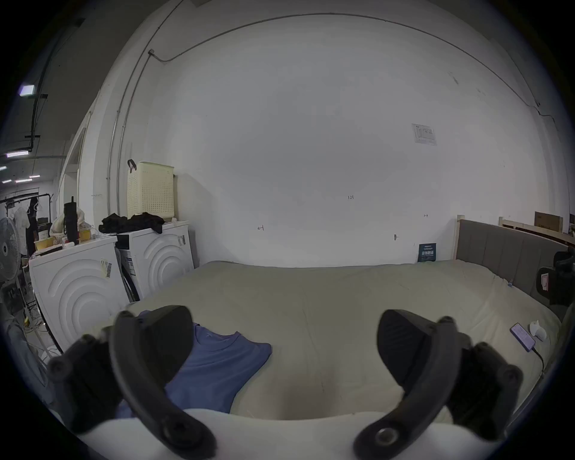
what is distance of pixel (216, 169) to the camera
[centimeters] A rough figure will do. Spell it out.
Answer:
One hundred twenty-two centimetres
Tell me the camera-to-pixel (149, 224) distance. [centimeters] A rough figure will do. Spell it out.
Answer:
Eighty-five centimetres
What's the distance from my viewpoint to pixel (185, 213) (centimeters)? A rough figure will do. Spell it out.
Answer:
One hundred thirty-four centimetres
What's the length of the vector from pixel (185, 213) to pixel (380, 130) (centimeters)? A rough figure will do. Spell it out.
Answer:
One hundred seventy-two centimetres
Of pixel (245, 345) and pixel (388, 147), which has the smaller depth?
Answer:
Pixel (245, 345)
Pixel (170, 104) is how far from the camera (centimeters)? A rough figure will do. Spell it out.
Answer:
One hundred twenty centimetres
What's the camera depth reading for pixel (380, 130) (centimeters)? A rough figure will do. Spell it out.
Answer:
Ninety-six centimetres
